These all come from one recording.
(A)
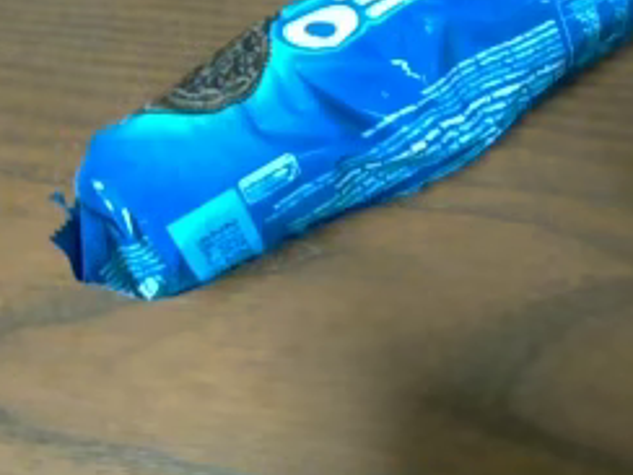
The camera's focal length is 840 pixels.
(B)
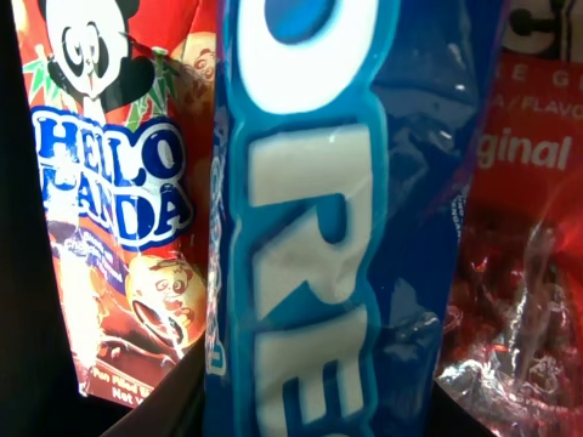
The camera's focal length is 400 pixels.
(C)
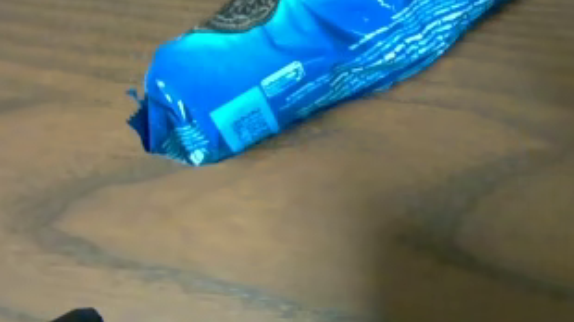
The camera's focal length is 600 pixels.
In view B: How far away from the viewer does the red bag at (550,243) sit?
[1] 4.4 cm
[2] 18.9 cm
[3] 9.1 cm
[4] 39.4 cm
[3] 9.1 cm
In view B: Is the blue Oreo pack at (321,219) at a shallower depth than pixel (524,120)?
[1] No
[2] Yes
[2] Yes
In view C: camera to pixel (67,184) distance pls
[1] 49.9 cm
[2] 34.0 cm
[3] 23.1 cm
[3] 23.1 cm
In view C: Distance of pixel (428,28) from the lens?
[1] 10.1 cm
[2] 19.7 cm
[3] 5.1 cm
[2] 19.7 cm
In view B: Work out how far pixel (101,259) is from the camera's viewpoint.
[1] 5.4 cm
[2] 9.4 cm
[2] 9.4 cm
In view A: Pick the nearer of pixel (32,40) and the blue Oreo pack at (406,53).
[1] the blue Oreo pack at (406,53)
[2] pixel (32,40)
[1] the blue Oreo pack at (406,53)
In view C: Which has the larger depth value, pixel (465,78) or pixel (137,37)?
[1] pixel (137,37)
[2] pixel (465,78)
[1] pixel (137,37)
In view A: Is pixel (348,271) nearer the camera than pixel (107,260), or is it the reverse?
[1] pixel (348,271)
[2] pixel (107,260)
[2] pixel (107,260)
